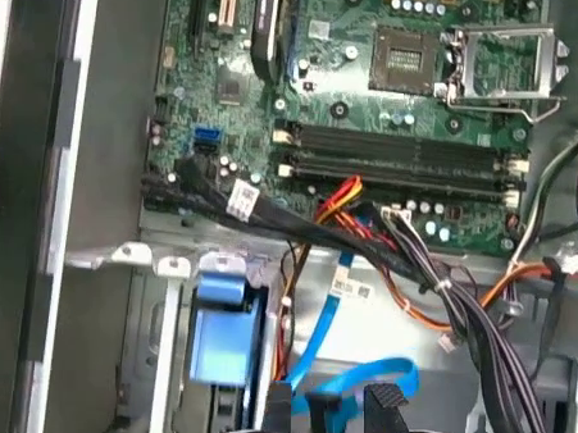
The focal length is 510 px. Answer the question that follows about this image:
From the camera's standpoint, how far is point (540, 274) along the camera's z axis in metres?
0.295

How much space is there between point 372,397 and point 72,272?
160 mm

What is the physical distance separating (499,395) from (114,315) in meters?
0.221

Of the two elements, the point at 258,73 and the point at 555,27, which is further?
the point at 555,27

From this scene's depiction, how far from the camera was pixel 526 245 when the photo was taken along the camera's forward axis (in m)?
0.319

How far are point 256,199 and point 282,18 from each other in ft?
0.316

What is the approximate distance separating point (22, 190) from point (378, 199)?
209 millimetres

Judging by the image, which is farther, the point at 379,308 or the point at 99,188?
the point at 379,308

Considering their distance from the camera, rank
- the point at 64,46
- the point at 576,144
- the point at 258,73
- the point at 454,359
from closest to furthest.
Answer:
the point at 64,46
the point at 258,73
the point at 576,144
the point at 454,359

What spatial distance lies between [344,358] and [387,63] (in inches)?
7.81

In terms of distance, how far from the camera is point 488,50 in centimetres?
32.8

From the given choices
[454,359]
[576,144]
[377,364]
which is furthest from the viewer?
[454,359]

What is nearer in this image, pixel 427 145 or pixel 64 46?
pixel 64 46

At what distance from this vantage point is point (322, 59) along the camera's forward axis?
13.07 inches

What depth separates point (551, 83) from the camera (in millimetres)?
303

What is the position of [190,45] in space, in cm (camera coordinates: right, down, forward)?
(-6.5, -11.2, 33.3)

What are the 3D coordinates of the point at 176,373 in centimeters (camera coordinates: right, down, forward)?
(-4.3, 6.0, 19.7)

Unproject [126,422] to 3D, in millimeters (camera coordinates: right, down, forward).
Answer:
(-108, 137, 339)

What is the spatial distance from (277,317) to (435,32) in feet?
0.740

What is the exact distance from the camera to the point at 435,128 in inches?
12.98

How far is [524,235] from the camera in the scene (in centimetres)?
31.9

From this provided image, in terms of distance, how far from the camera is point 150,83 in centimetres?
31.9

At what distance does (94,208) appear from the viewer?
0.242 metres
